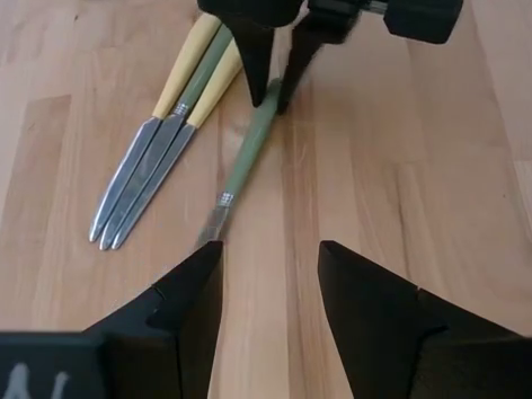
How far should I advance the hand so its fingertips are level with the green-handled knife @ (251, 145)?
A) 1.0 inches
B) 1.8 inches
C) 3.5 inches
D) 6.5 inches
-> D)
